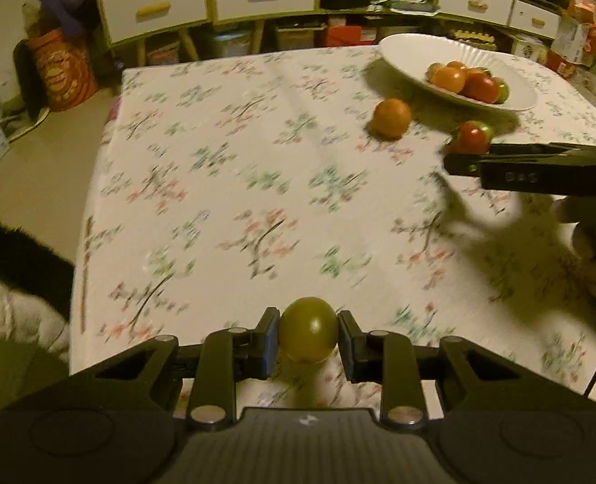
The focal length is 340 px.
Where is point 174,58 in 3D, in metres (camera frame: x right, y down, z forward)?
(-0.471, -0.691, 1.069)

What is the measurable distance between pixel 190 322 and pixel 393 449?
0.16 m

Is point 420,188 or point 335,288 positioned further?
point 420,188

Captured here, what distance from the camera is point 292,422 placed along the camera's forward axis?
2.32 inches

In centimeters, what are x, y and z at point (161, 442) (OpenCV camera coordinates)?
(-2.5, 3.6, 4.9)

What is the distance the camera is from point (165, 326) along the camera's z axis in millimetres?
186

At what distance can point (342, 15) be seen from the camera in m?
1.09

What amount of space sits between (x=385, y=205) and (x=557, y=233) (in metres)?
0.16

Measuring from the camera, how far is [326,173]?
0.26m

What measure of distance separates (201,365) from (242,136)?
25.0 cm

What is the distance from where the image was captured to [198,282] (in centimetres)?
20.4

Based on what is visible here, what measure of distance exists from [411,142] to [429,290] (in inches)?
6.18

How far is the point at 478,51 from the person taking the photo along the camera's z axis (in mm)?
381

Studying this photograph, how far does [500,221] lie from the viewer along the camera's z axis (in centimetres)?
23.7

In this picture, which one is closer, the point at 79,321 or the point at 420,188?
the point at 79,321

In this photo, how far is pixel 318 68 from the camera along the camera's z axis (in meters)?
0.38

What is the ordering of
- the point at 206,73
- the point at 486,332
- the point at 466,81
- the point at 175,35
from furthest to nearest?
the point at 175,35 → the point at 206,73 → the point at 466,81 → the point at 486,332

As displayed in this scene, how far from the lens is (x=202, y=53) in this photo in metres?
1.12

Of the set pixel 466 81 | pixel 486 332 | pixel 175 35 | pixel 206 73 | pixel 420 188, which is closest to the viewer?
pixel 486 332

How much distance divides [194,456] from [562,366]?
0.758 ft

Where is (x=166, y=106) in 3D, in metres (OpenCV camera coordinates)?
(-0.150, -0.152, 0.335)

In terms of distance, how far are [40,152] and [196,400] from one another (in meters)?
1.26

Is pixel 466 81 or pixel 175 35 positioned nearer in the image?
pixel 466 81
